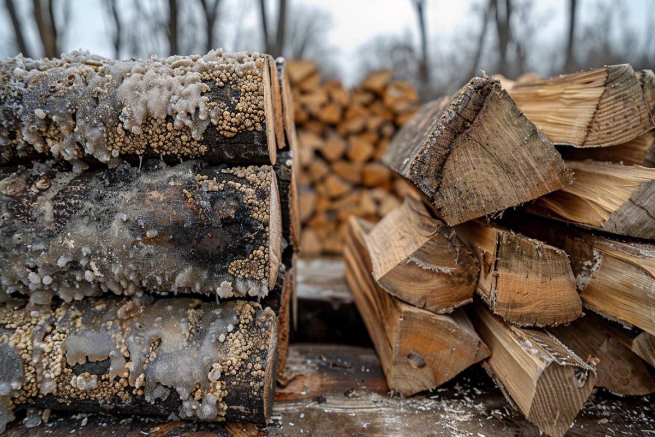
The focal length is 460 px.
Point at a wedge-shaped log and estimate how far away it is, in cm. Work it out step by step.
Position in the image: (476, 154)
Endpoints: (389, 144), (569, 171)
Apparent span = sqrt((569 - 389)^2 + (171 - 144)^2) = 182 px
Real span: about 18.0 cm
Depth = focal length * real span / apparent span = 460 * 18.0 / 182 = 45.5 cm
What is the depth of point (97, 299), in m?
0.49
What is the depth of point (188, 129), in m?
0.46
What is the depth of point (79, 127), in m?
0.45
